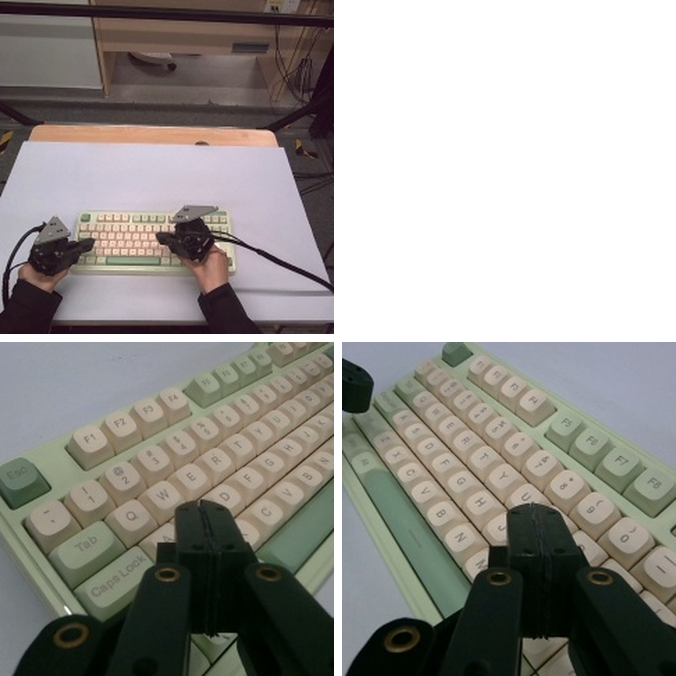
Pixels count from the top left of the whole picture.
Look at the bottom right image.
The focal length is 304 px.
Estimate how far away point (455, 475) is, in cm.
17.0
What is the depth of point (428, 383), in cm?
21.8
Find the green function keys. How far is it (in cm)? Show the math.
Location: (609, 458)
Opposite edges: (606, 481), (635, 452)
Apparent size = sqrt((635 - 606)^2 + (481 - 452)^2) = 41 px
True size: about 1.9 cm
Depth = focal length * true size / apparent size = 304 * 1.9 / 41 = 14.1 cm
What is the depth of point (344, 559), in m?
0.187
